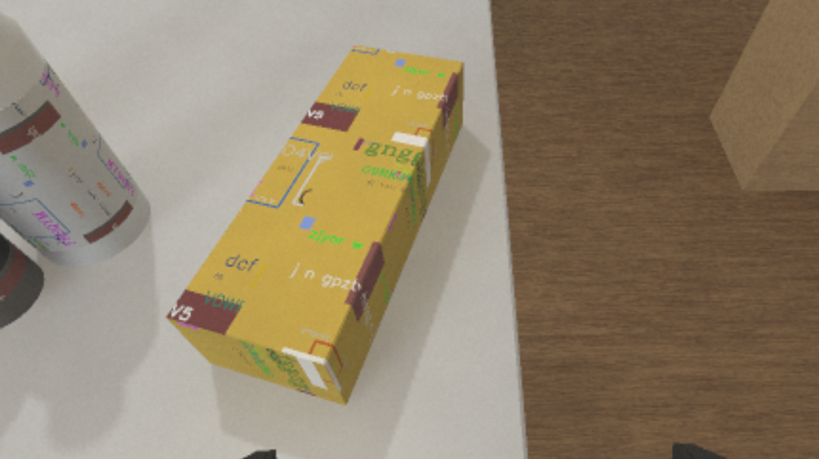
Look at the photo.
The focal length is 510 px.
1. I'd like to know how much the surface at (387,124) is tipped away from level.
0 degrees
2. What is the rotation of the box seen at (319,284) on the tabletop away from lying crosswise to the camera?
71 degrees
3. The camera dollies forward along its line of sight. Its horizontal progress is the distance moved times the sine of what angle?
38 degrees
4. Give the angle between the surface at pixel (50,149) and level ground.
90 degrees
